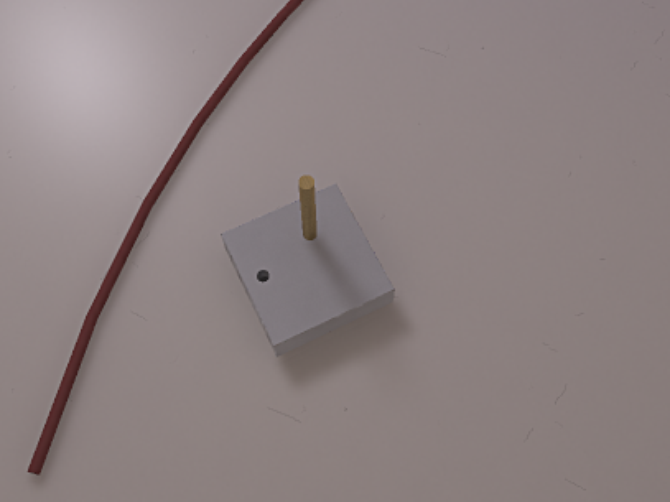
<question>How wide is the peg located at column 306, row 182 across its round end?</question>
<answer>8 millimetres</answer>
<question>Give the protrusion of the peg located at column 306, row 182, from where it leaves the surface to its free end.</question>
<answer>60 millimetres</answer>
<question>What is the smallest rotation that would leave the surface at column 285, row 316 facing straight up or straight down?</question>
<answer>0°</answer>
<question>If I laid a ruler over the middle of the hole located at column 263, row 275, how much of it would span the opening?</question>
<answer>7 millimetres</answer>
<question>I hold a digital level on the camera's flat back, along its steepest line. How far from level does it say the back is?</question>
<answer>22°</answer>
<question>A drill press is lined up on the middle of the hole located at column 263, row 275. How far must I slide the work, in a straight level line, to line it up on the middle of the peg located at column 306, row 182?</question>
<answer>34 millimetres</answer>
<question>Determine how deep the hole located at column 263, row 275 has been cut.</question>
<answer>10 millimetres</answer>
